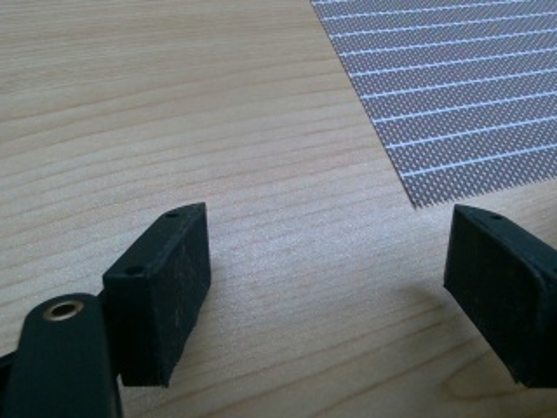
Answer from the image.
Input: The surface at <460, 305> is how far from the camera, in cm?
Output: 10.2 cm
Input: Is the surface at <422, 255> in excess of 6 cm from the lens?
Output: yep
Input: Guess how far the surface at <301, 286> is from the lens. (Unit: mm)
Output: 107 mm
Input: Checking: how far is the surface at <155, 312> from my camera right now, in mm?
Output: 65 mm
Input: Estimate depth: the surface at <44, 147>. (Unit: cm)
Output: 12.7 cm
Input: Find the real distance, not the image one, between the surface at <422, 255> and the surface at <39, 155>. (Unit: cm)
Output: 12.6 cm
